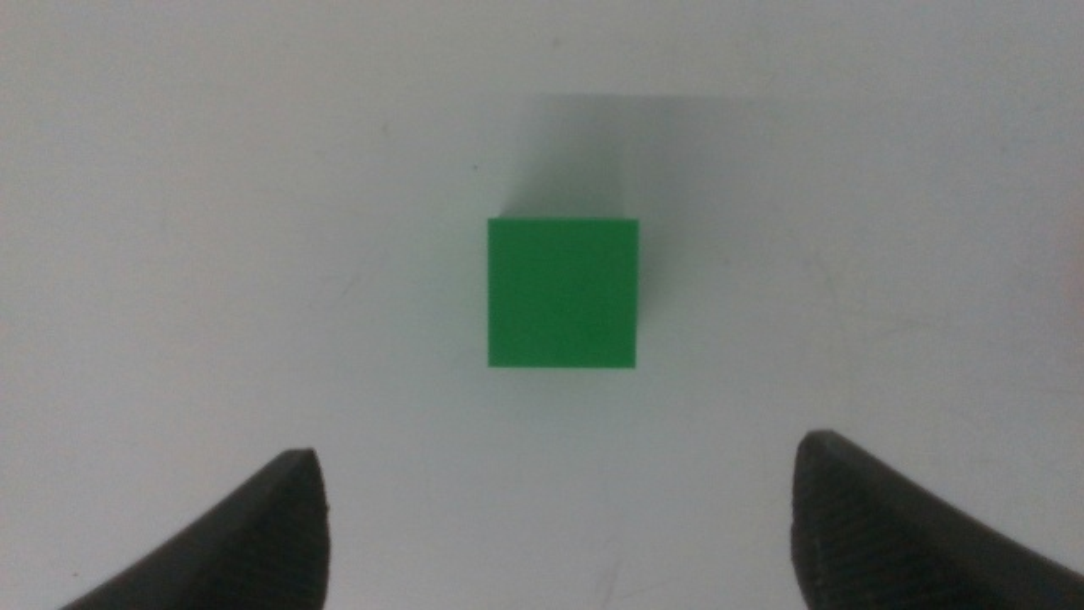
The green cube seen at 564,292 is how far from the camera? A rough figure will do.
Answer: 24 centimetres
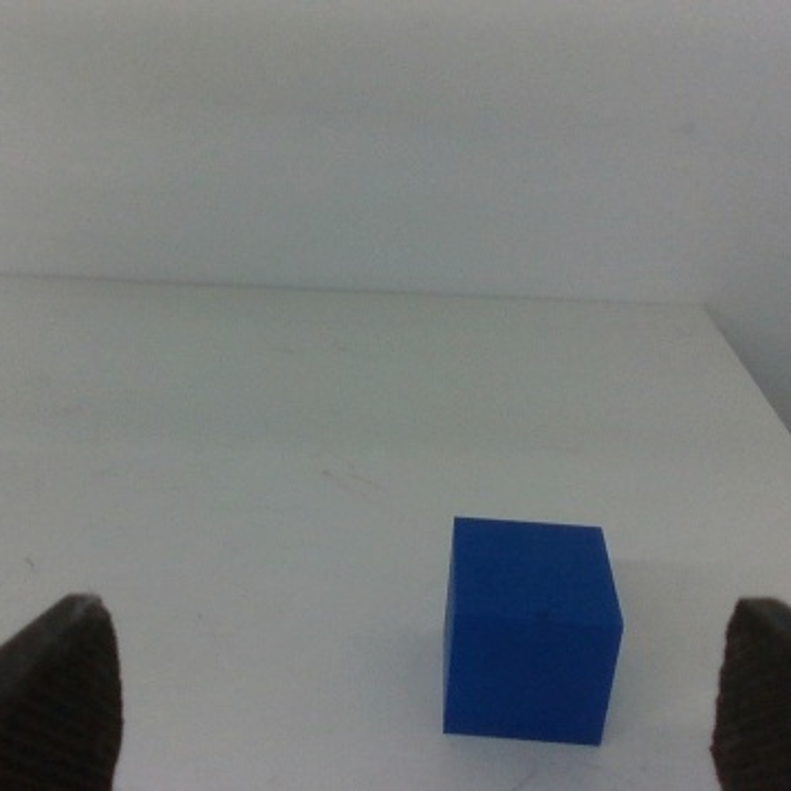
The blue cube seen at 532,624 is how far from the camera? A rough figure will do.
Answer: 29 centimetres
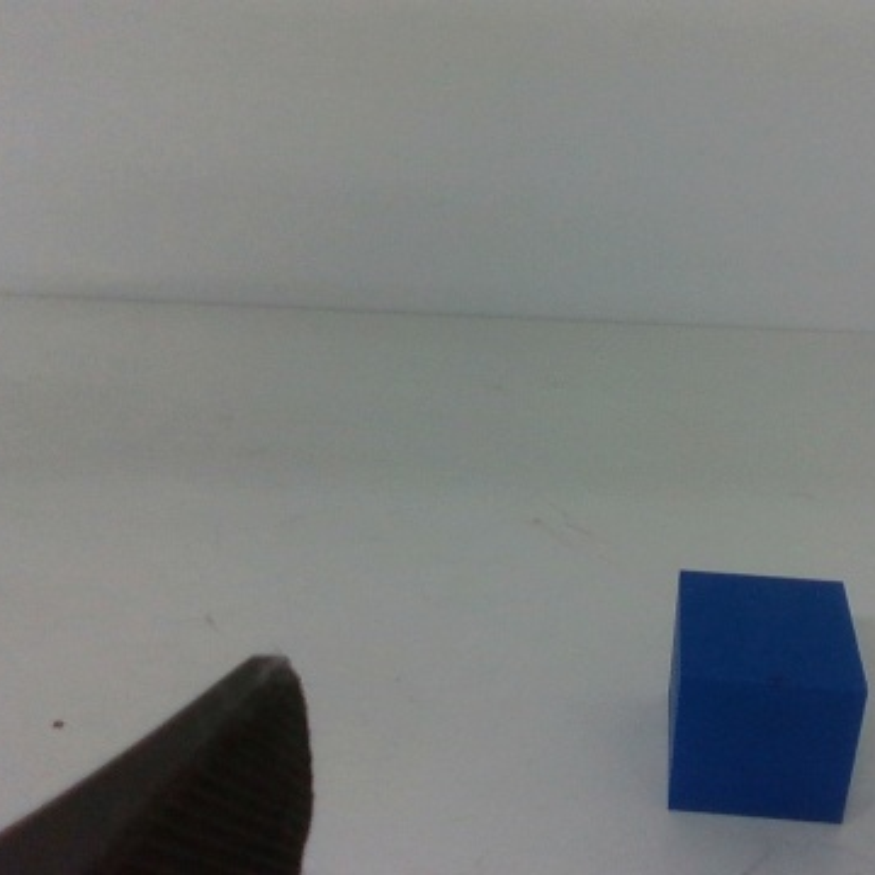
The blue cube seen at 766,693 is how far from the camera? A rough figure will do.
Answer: 29 centimetres
